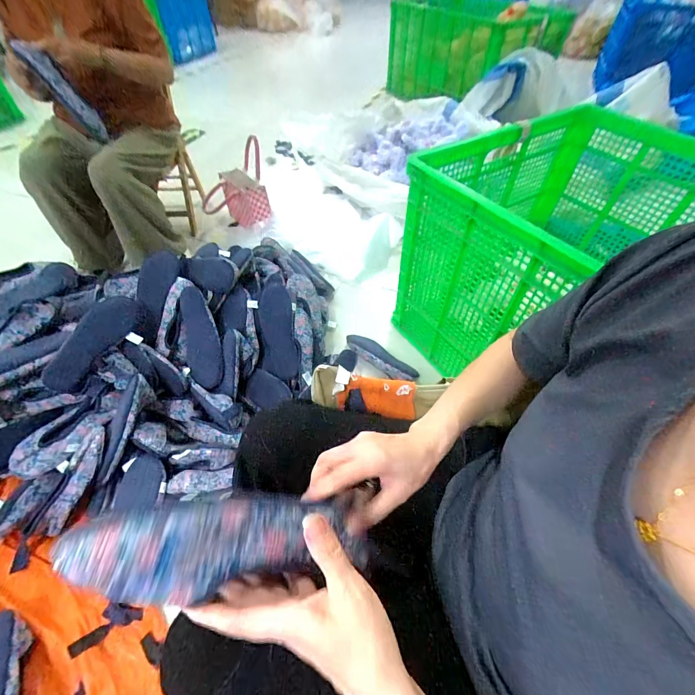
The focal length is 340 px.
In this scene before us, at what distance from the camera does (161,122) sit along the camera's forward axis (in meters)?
1.513

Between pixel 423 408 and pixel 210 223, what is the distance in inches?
59.95

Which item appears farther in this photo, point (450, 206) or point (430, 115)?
point (430, 115)

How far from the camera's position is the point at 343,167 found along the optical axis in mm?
1766

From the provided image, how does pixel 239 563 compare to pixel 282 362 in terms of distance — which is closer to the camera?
pixel 239 563

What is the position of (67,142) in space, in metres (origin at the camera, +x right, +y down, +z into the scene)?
(-1.053, -0.769, 1.284)

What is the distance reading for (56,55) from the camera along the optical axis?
1.177m

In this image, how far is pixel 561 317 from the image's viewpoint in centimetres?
31.6

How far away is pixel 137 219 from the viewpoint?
48.88 inches

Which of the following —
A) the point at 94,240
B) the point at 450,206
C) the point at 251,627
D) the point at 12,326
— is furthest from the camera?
the point at 94,240

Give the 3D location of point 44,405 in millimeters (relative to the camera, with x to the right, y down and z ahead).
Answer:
(-721, 139, 814)

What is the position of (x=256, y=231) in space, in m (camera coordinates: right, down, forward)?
(-0.402, -0.510, 1.502)

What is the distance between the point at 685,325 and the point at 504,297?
0.524 metres

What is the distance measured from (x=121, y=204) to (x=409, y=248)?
3.321ft

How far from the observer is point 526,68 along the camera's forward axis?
1.804 metres

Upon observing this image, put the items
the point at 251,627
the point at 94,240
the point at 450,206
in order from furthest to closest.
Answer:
the point at 94,240 → the point at 450,206 → the point at 251,627

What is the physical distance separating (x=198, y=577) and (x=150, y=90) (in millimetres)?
1793

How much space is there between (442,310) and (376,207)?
36.04 inches

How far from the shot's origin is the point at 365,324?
124.4cm

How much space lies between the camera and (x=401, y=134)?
154.6 centimetres

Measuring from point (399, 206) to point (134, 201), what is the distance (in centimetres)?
103.5

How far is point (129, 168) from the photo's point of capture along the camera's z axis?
1.304m
